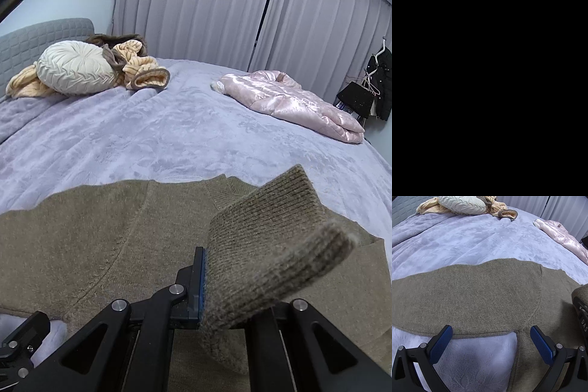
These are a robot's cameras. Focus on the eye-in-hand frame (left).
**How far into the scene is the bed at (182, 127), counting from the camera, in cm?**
~35.2cm

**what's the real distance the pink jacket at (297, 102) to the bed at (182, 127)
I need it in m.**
~0.398m

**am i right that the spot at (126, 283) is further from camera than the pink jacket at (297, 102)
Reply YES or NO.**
NO

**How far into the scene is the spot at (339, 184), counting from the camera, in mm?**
~289mm

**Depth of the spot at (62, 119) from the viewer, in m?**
~0.363m

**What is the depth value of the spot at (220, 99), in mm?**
~523mm

